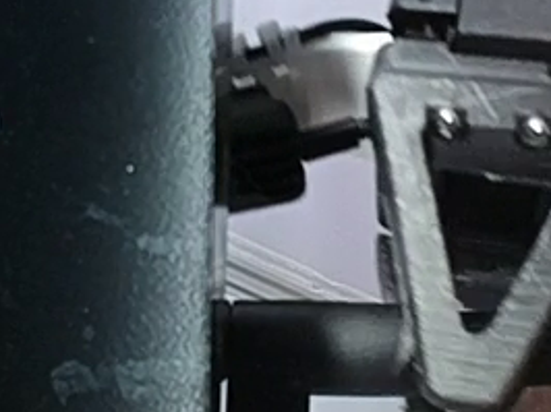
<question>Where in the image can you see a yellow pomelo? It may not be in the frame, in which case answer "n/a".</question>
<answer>n/a</answer>
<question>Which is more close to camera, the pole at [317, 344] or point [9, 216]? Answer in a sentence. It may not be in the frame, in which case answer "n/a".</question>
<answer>Between the pole at [317, 344] and point [9, 216], the lens is nearest to point [9, 216].</answer>
